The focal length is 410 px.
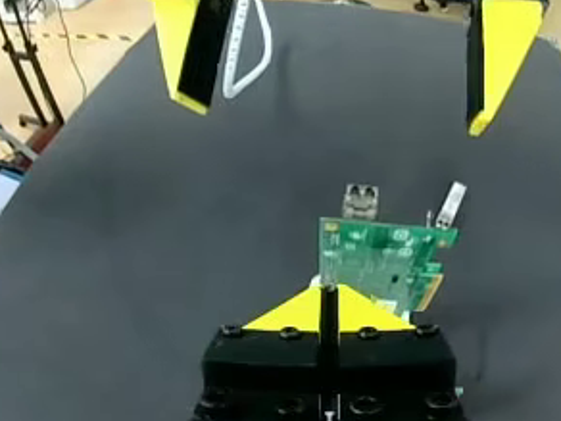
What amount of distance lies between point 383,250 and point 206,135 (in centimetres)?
29.4

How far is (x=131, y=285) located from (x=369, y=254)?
0.224 m

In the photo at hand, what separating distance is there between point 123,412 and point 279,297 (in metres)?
0.160

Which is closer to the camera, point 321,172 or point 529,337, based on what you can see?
point 529,337

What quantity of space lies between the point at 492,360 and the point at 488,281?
0.231ft

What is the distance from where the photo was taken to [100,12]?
2.401m

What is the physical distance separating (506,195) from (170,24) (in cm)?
34.8

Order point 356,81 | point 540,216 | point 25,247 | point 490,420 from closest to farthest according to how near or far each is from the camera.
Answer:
point 490,420 < point 540,216 < point 25,247 < point 356,81

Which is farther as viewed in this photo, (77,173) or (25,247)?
(77,173)

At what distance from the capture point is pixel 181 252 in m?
0.354

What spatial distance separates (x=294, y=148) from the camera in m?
0.418

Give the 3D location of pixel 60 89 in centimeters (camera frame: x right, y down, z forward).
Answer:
(-119.8, -58.0, 187.6)

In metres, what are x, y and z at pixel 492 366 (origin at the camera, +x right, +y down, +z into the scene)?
(0.152, 0.125, 0.262)

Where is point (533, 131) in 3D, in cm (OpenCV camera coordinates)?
(28.8, -8.3, 39.6)

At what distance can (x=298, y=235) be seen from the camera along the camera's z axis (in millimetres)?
355

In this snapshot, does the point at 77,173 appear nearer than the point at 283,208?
No

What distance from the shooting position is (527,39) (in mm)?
88

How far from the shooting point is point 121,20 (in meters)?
2.271

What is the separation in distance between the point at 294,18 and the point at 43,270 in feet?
1.649

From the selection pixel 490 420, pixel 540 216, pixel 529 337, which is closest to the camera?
pixel 490 420

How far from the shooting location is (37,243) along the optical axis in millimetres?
370

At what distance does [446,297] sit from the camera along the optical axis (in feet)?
0.992

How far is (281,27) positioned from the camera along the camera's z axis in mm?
571
